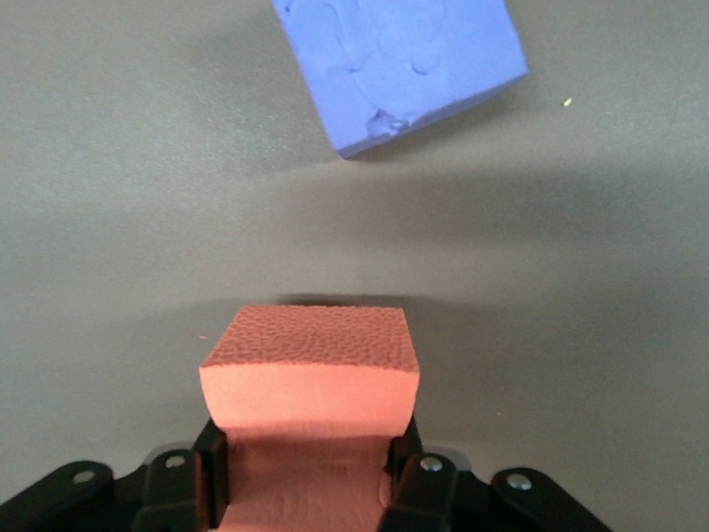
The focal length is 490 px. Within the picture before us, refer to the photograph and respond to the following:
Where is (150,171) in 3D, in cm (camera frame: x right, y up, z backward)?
(-8.6, 4.0, -20.1)

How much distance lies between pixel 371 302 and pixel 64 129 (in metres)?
0.149

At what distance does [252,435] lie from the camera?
13.4 centimetres

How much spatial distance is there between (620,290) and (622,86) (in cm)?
8.4

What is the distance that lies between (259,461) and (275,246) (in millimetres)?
95

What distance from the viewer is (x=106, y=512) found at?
10.5 cm

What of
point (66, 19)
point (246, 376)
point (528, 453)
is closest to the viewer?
point (246, 376)

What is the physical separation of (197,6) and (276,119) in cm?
5.3

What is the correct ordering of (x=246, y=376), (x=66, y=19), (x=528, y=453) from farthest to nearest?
(x=528, y=453) > (x=66, y=19) > (x=246, y=376)

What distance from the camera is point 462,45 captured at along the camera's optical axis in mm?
136

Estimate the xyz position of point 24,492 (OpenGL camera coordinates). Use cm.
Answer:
(-7.0, -4.8, -10.2)

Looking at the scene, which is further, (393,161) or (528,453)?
(528,453)

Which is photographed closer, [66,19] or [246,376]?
[246,376]

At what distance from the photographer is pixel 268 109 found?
196mm

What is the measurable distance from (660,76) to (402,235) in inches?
4.75

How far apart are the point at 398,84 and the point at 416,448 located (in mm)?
101

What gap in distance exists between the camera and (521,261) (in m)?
0.207

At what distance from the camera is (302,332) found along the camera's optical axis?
15.3 cm

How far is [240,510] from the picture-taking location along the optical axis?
0.445 ft

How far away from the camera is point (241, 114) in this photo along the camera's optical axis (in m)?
0.196

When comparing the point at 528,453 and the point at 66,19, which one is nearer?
the point at 66,19

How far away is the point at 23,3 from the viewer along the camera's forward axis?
0.189 m

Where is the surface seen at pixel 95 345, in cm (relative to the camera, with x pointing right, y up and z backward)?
(-11.7, -3.6, -21.5)
